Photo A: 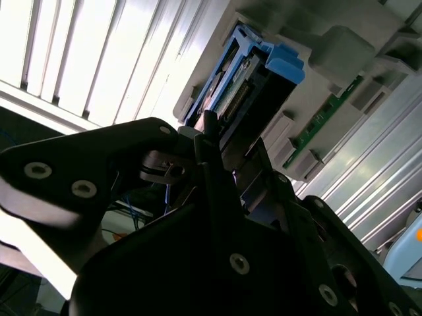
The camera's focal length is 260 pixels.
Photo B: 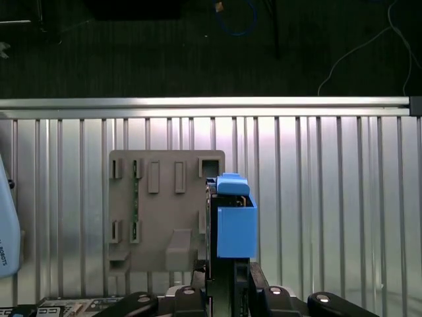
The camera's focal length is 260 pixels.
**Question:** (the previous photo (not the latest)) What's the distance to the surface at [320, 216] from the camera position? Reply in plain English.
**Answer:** Measured from the camera, the surface at [320, 216] is 113 millimeters away.

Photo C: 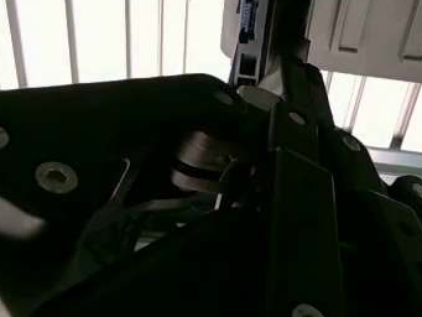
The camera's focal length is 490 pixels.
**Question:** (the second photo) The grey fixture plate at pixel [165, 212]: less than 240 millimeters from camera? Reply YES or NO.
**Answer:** NO

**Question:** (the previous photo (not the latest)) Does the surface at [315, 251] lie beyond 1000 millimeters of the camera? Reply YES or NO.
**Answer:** NO

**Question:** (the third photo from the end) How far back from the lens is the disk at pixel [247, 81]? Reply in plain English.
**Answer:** From the lens, the disk at pixel [247, 81] is about 134 millimeters away.

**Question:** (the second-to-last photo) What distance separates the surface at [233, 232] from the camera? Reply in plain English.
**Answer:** The estimated depth of the surface at [233, 232] from the camera is 125 millimeters.

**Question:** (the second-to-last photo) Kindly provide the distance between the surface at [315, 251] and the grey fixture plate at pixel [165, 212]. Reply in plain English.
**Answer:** As the crow flies, the surface at [315, 251] to the grey fixture plate at pixel [165, 212] is 286 millimeters.

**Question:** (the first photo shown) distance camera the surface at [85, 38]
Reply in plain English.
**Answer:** The range from the camera to the surface at [85, 38] is 294 millimeters.

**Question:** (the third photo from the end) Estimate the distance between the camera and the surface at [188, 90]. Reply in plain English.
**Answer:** The scene depth at the surface at [188, 90] is 312 millimeters.

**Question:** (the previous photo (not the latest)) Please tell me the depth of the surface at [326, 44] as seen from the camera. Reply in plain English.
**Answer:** The surface at [326, 44] has a depth from the camera of 1317 millimeters.

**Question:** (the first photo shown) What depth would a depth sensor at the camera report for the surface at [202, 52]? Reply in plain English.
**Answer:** The surface at [202, 52] has a depth from the camera of 296 millimeters.

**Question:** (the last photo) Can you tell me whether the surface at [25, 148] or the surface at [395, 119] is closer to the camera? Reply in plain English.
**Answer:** Of the surface at [25, 148] and the surface at [395, 119], the camera is closer to the surface at [25, 148].

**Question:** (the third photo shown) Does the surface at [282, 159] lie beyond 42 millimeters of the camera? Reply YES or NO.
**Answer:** YES

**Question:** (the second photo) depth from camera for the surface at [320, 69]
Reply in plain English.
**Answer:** The surface at [320, 69] appears at a camera distance of 1312 millimeters.

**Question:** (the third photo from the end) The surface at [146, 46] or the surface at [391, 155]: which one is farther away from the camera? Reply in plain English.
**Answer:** Between the surface at [391, 155] and the surface at [146, 46], the one that lies farther from the camera is the surface at [391, 155].

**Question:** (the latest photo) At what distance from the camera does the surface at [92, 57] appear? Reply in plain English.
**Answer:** The distance between the lens and the surface at [92, 57] is 347 millimeters.

